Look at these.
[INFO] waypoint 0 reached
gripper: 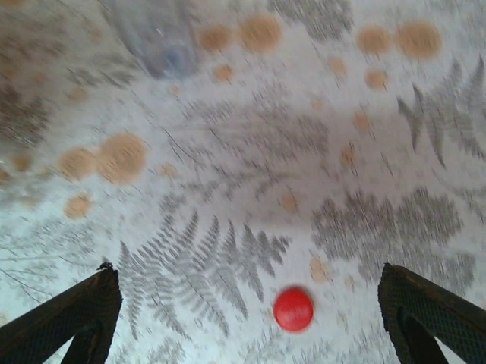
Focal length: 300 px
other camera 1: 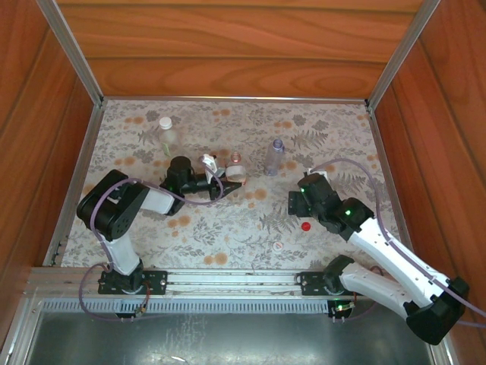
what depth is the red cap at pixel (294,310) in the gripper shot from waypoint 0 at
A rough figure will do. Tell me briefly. 0.22 meters or so.
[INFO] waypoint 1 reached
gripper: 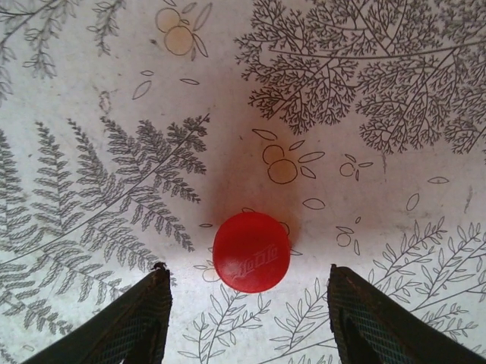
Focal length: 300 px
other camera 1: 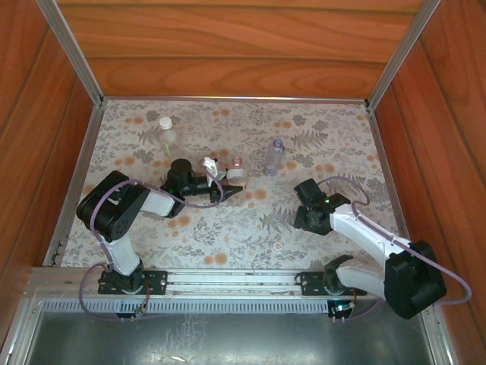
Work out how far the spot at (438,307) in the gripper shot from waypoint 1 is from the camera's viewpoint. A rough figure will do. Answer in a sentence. The spot at (438,307) in the gripper shot from waypoint 1 sits about 0.12 meters away.
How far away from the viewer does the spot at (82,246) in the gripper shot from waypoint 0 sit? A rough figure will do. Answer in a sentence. That's 0.25 meters.
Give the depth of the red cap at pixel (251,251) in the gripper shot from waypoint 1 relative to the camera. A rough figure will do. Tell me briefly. 0.11 meters or so.
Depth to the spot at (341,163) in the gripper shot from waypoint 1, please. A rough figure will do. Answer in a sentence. I'd say 0.11 meters.
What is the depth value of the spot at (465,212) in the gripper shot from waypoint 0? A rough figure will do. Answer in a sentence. I'd estimate 0.24 meters.
